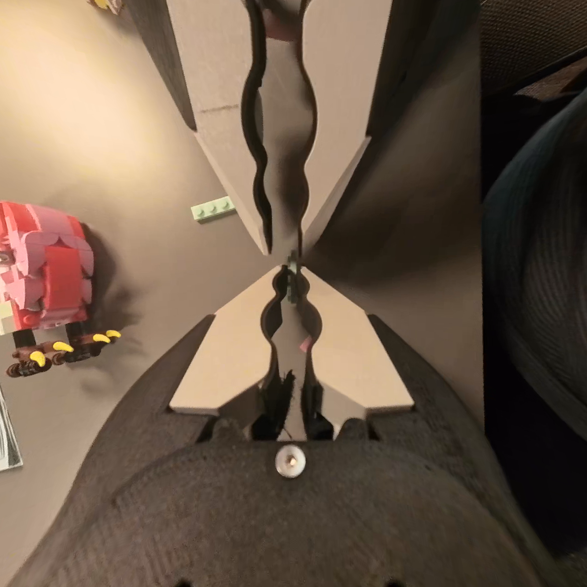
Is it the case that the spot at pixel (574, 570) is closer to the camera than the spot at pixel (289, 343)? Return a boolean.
False
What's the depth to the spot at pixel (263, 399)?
0.070 m.
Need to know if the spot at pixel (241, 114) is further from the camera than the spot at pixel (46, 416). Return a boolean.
False
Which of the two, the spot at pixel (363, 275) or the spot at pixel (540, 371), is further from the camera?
The spot at pixel (540, 371).
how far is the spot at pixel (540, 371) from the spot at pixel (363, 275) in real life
0.163 m.
